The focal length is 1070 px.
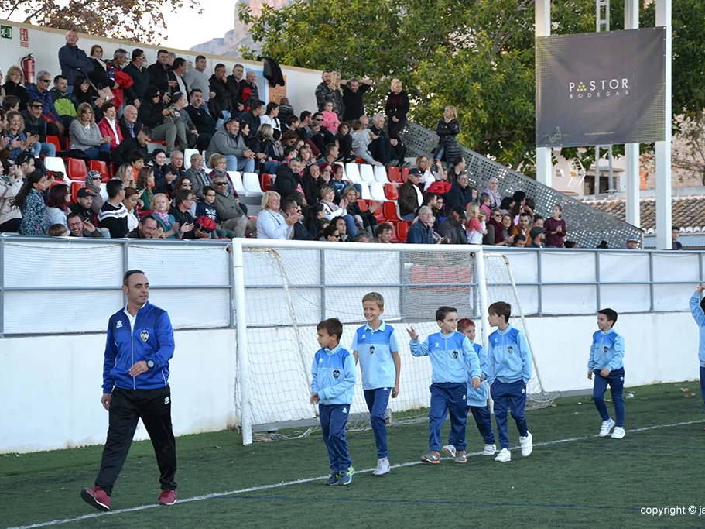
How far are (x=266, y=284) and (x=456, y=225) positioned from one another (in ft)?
14.9

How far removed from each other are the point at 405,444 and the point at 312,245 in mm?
2752

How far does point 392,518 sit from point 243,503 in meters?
1.28

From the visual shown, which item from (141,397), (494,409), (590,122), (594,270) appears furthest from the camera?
(590,122)

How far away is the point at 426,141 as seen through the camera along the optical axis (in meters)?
21.8

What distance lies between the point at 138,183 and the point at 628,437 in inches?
259

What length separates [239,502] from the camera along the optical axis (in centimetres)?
798

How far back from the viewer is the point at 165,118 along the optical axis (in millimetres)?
16332

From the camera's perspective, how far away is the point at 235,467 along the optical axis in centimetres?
980

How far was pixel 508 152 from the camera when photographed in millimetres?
28503

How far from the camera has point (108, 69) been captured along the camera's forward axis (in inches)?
655

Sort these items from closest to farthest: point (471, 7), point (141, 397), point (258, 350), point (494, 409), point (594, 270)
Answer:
point (141, 397) → point (494, 409) → point (258, 350) → point (594, 270) → point (471, 7)

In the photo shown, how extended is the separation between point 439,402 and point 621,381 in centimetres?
280

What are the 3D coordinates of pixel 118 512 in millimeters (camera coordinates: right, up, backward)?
(-1651, -1749, -7594)

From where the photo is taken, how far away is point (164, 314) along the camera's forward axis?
777cm

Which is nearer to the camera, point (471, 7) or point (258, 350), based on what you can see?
point (258, 350)

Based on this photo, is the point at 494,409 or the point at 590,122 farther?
the point at 590,122

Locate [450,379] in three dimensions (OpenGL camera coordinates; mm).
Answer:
(884, -1038, -9721)

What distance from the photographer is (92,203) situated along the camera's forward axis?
12631 millimetres

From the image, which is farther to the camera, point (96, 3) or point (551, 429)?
point (96, 3)

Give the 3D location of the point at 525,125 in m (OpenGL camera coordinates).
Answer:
(4.54, 3.65, -28.11)

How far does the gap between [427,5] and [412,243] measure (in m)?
15.7

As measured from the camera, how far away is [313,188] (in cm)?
1586
